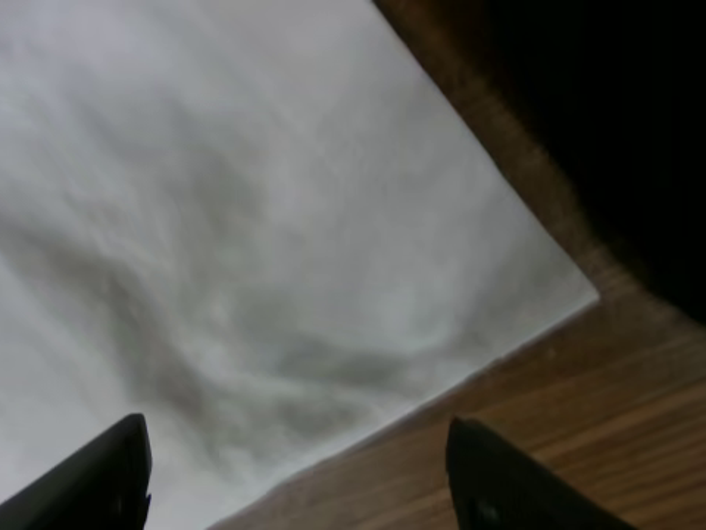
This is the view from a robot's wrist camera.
> Hey, which is nearer the camera, pixel (399,53) or pixel (269,507)?
pixel (399,53)
> Could you estimate how far pixel (106,323) is from the camera (centimetres)? Just the number.
11.5
> Range to pixel (331,410) (centimetres)? Just the number.
12.4
> I'd like the distance from the camera to pixel (368,427). I need it in centimetres. Just the number.
12.7
> How far is pixel (181,27) from where the picture was taken (centimetres)? Just the number.
8.9
> Tell me the distance between the camera and pixel (258,181). I need it in centimetres. Just the number.
10.1
